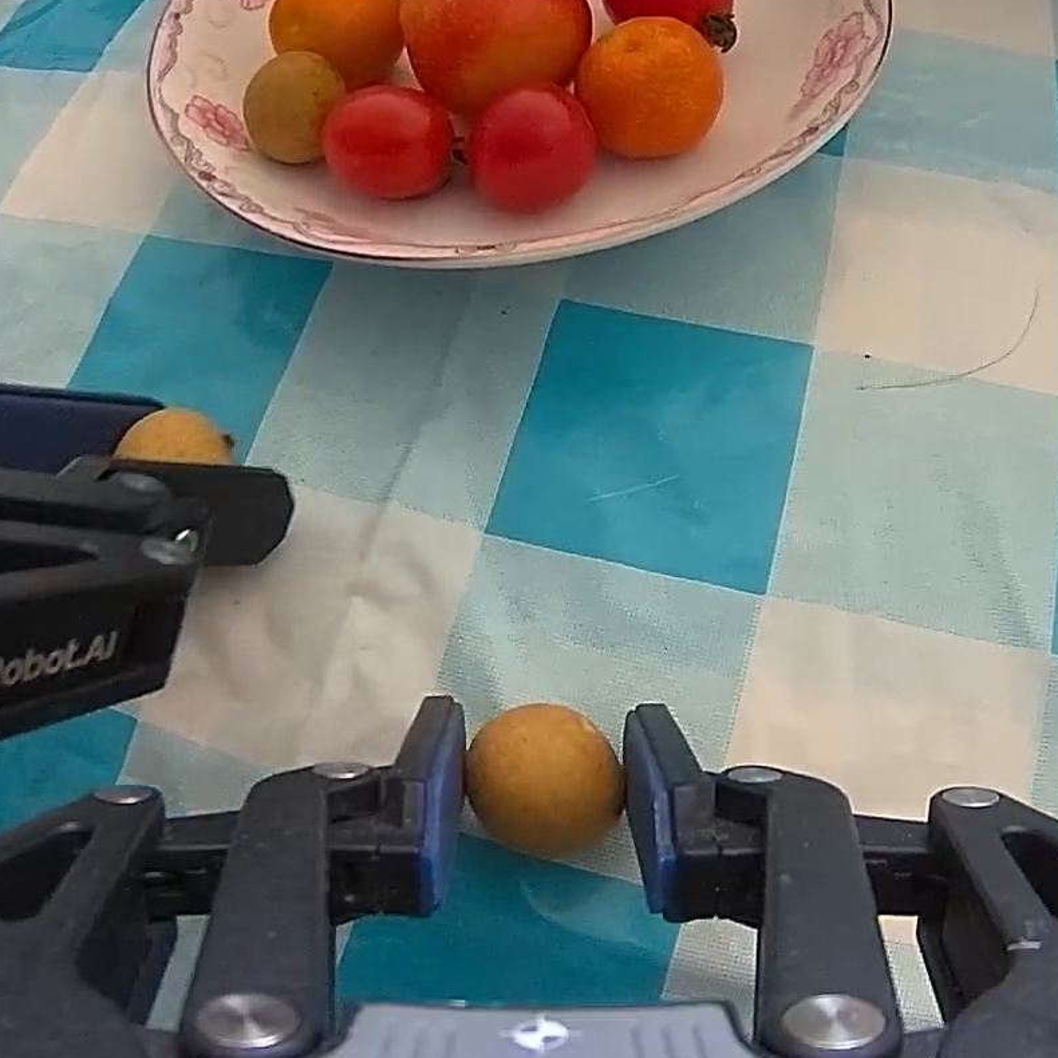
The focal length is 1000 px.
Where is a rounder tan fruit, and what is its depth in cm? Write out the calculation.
Pixel: (543, 780)
Endpoints: (544, 702), (544, 859)
Apparent size = 859 - 702 = 157 px
Actual size ~ 2.3 cm
Distance = focal length * actual size / apparent size = 1000 * 2.3 / 157 = 14.6 cm
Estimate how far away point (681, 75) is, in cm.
19.9
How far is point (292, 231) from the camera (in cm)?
18.9
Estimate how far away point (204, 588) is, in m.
0.197
